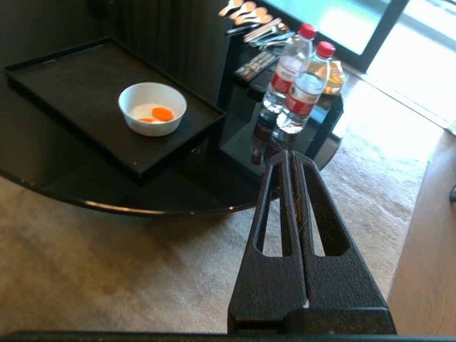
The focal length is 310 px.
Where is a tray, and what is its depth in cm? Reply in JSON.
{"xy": [71, 81], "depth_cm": 61.1}
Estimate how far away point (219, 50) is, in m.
0.85
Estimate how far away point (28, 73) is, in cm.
59.2
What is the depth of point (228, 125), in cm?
67.0
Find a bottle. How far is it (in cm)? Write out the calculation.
Pixel: (295, 56)
Endpoints: (261, 115), (312, 26)
Size in the image = sqrt((312 - 261)^2 + (115 - 26)^2) = 103 px
True size ≈ 22.4 cm
Distance = focal length * true size / size in the image = 310 * 22.4 / 103 = 67.4 cm
